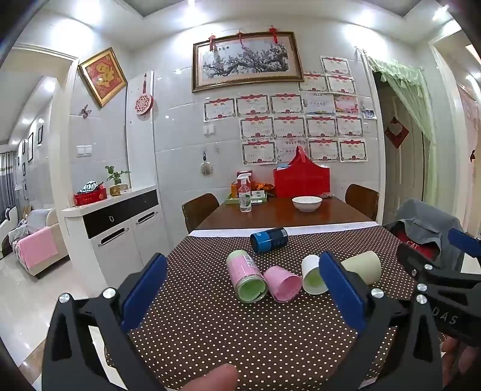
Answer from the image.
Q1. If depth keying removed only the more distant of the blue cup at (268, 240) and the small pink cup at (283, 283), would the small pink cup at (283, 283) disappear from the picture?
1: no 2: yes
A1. 1

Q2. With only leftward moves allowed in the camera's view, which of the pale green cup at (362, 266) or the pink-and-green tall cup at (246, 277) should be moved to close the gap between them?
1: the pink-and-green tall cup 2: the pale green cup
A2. 2

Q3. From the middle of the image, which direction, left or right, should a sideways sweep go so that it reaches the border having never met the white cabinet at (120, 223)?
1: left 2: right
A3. 2

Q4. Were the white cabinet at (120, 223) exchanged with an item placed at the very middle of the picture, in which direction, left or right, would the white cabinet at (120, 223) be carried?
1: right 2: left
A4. 1

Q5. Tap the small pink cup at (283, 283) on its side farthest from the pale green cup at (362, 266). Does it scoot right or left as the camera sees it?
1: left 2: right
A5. 2

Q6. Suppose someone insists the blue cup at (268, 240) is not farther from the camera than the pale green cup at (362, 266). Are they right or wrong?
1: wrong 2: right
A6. 1

